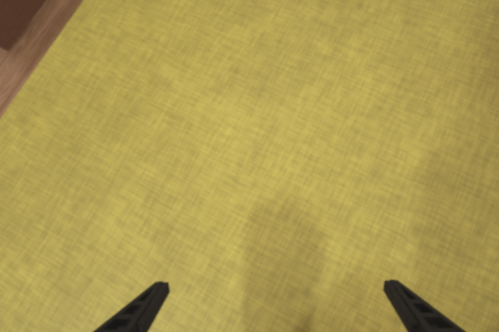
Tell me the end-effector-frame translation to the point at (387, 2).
117 millimeters to the right, then 169 millimeters up, then 232 millimeters forward
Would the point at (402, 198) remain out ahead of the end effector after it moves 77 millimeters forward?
yep
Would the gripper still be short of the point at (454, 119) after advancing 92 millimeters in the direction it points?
yep
